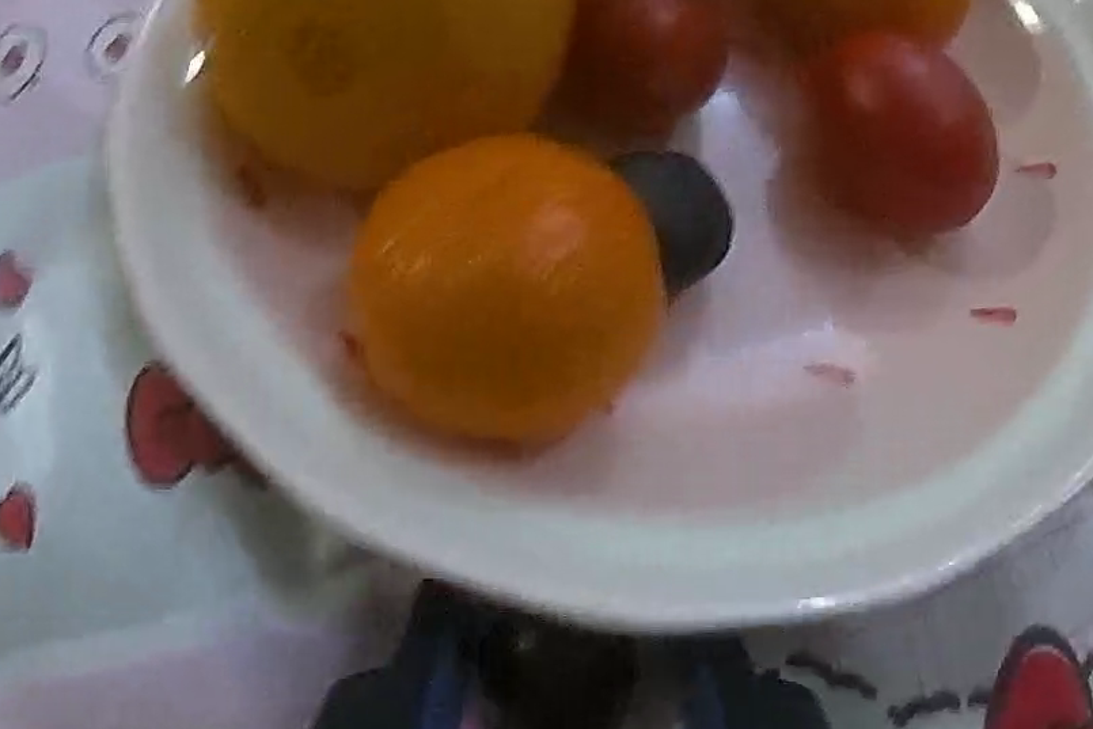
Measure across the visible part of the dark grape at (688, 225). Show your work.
Real span ≈ 2.2 cm
Edge pixels: (656, 150), (709, 274)
Span in the image = √((709 − 656)² + (274 − 150)²) = 135 px
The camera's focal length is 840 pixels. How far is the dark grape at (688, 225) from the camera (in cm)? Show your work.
Depth = focal length × real span / span in the image = 840 × 2.2 / 135 = 13.7 cm
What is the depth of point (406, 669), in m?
0.099
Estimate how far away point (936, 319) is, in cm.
13.8
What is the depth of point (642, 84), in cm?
13.6
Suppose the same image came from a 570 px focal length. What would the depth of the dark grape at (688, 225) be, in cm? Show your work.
Depth = focal length × real span / span in the image = 570 × 2.2 / 135 = 9.3 cm
